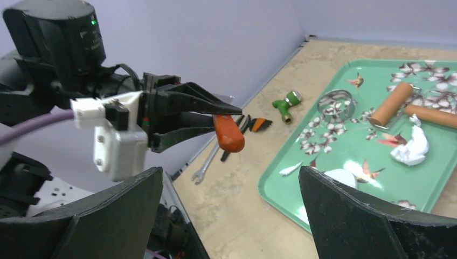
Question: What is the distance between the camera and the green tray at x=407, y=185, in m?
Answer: Roughly 0.397 m from the viewpoint.

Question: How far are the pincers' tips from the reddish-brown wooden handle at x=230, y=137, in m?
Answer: It measures 0.076 m.

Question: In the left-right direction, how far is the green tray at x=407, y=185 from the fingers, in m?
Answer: Approximately 0.301 m to the right.

